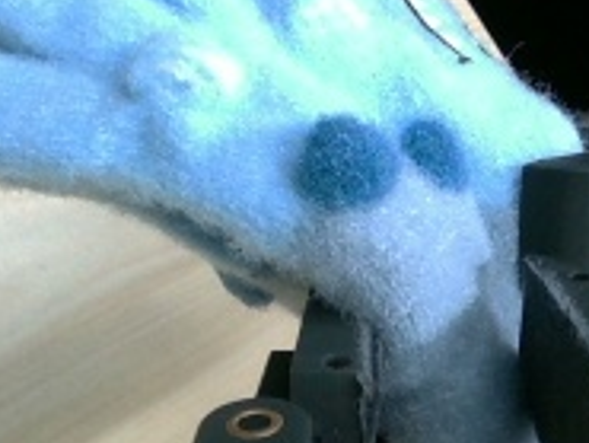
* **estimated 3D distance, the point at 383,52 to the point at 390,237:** 28 mm.
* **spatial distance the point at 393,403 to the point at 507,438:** 18 mm.
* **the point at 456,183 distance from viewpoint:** 97 mm.
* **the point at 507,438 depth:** 92 mm.
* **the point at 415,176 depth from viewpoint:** 94 mm.
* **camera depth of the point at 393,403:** 92 mm.
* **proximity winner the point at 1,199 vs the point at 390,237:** The point at 390,237.
